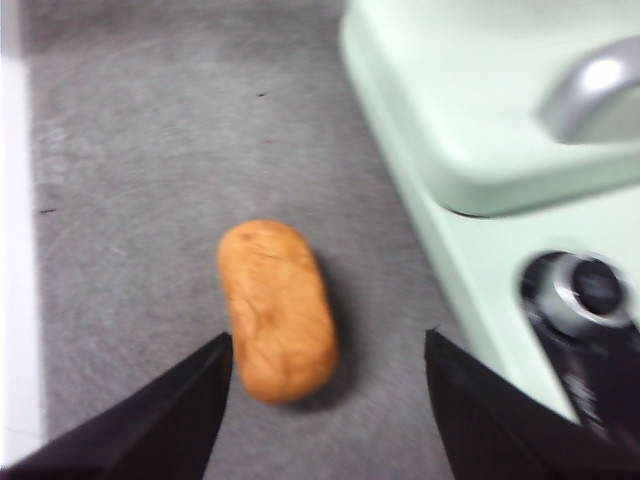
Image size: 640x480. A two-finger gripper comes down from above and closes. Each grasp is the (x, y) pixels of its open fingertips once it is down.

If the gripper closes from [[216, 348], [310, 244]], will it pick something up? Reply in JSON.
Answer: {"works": true}

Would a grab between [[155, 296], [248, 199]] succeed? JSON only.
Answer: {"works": false, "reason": "slips"}

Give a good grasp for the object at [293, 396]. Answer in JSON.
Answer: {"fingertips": [[212, 332], [341, 299]]}

